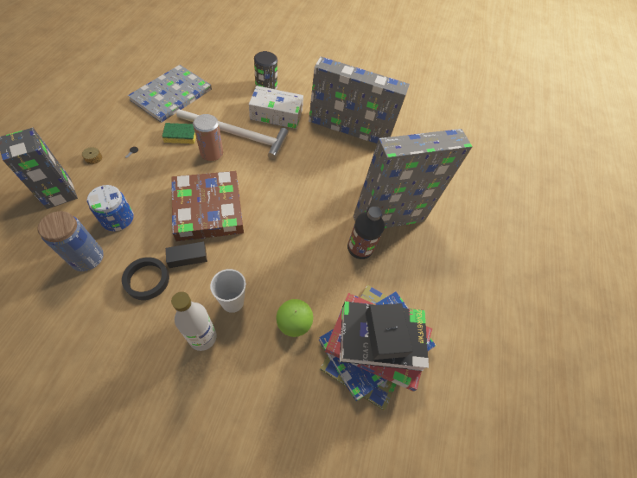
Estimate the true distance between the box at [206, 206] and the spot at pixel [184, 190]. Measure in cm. 7.6 cm
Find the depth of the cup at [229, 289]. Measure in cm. 87.8 cm
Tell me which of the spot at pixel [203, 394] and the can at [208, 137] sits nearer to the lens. The spot at pixel [203, 394]
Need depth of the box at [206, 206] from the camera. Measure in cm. 95.7 cm
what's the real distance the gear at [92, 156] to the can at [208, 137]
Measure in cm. 33.0 cm
